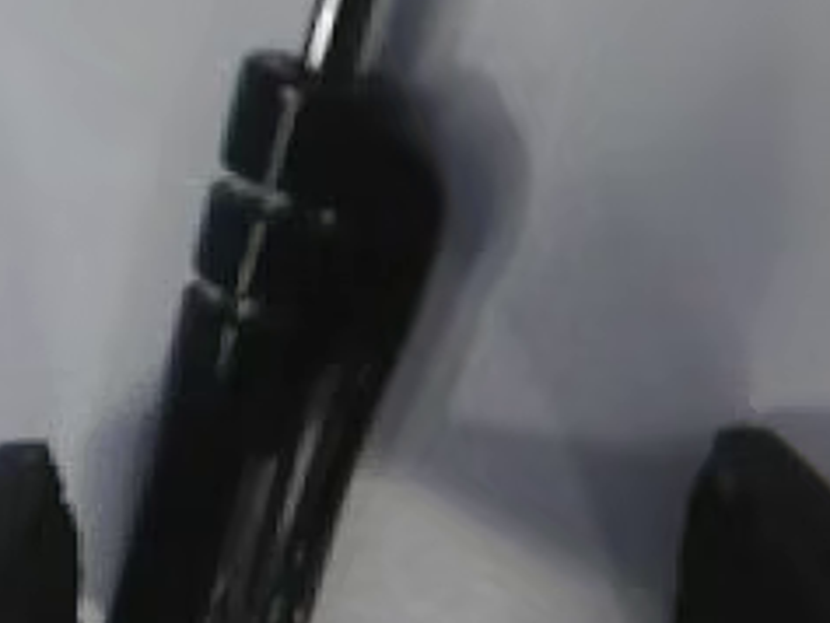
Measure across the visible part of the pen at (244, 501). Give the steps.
Physical size ≈ 1.4 cm
Opposite edges: (147, 477), (334, 523)
Size in pixels = √((334 - 147)² + (523 - 477)²) = 193 px
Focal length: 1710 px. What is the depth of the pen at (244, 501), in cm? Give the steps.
Depth = focal length × physical size / size in pixels = 1710 × 1.4 / 193 = 12.4 cm
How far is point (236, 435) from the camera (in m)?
0.116
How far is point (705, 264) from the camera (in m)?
0.119
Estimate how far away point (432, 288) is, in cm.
12.2
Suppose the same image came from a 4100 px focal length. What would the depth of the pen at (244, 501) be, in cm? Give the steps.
Depth = focal length × physical size / size in pixels = 4100 × 1.4 / 193 = 29.7 cm
